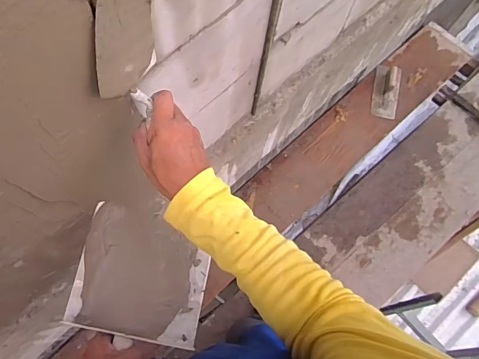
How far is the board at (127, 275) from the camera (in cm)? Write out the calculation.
Opposite edges: (78, 262), (204, 290)
Actual size ≈ 21.6 cm
Size in pixels = √((204 − 78)² + (290 − 262)²) = 129 px
Focal length ≈ 380 px
Distance from the camera = focal length × actual size ÷ size in pixels = 380 × 21.6 ÷ 129 = 63.6 cm
